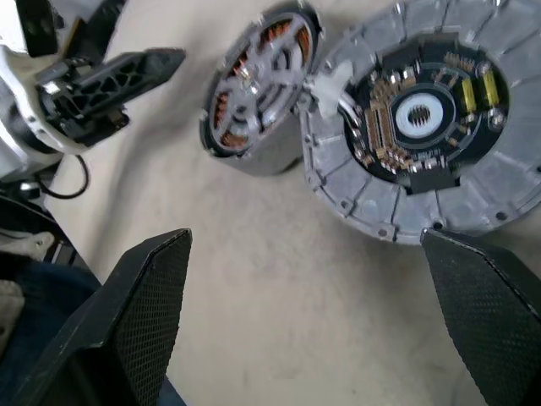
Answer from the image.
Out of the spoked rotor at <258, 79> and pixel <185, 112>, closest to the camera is the spoked rotor at <258, 79>.
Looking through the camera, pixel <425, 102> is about 11 centimetres away.
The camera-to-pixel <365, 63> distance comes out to 12 centimetres.
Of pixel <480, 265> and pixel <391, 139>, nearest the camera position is pixel <480, 265>.
